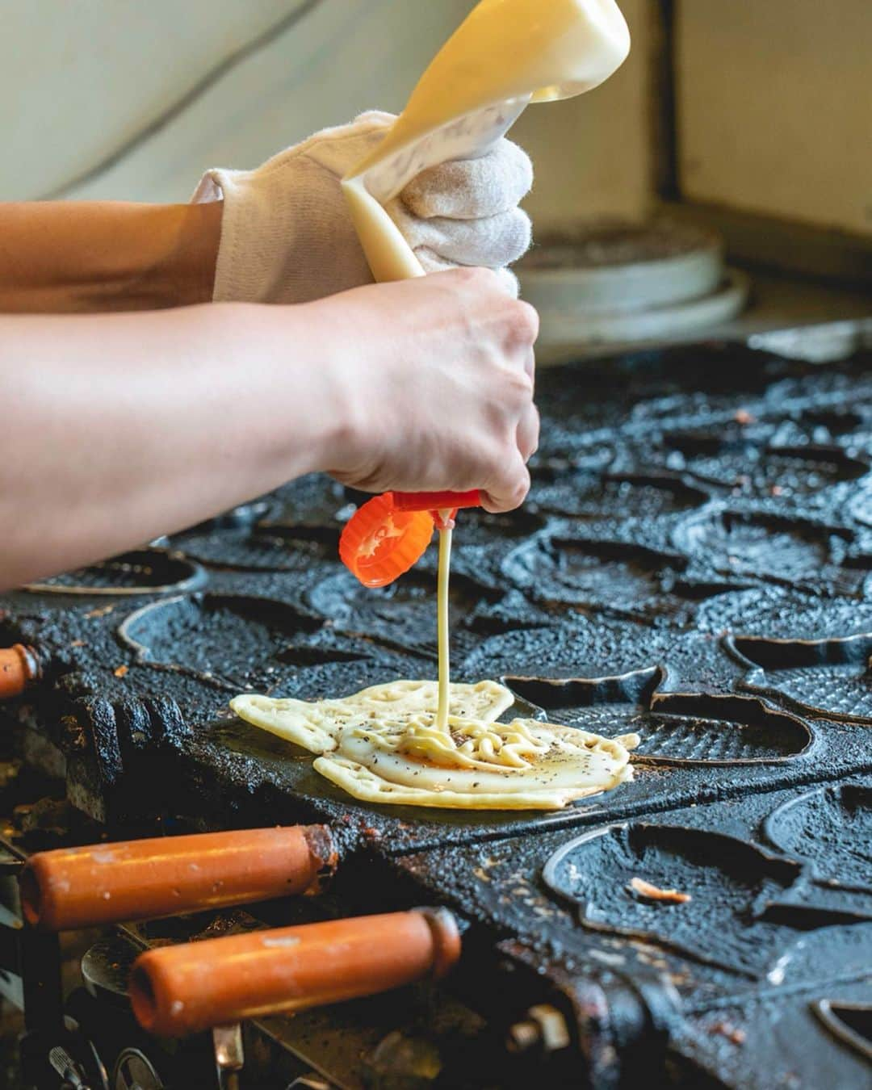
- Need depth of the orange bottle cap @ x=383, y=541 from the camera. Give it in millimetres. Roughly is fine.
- 878 mm.
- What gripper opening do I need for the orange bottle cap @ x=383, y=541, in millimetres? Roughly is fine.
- 38 mm.
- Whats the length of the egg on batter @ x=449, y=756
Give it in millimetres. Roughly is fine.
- 156 mm.
